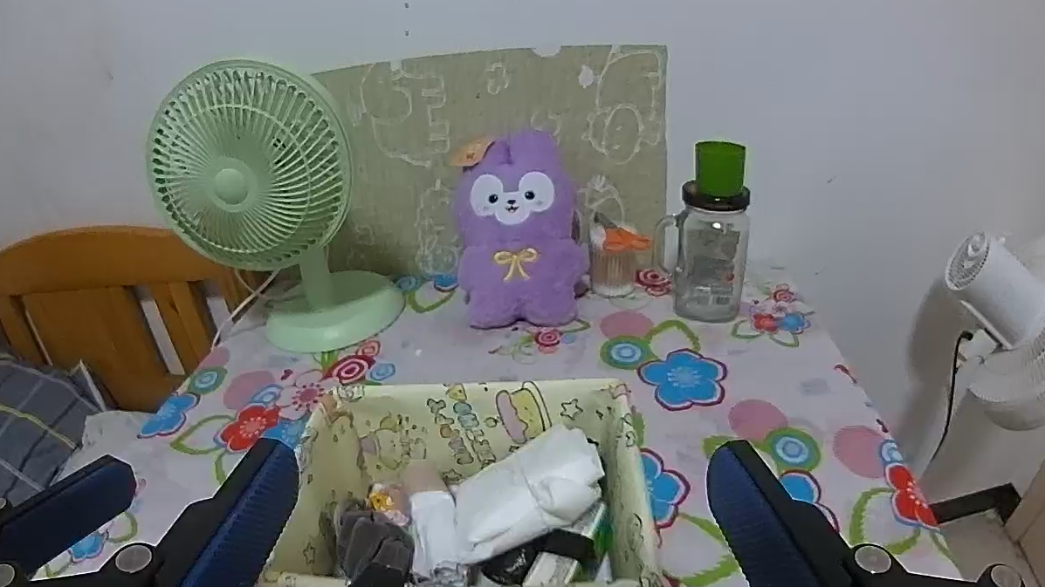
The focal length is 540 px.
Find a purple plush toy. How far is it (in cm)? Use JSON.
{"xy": [522, 263], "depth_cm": 55.3}
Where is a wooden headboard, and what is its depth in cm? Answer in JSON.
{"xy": [57, 295], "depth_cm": 78.5}
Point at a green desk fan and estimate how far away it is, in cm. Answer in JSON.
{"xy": [245, 141], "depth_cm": 41.8}
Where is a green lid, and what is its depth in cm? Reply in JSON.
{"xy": [716, 157], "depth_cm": 47.5}
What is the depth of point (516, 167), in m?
0.585
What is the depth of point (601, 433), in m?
0.332
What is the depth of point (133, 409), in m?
0.897
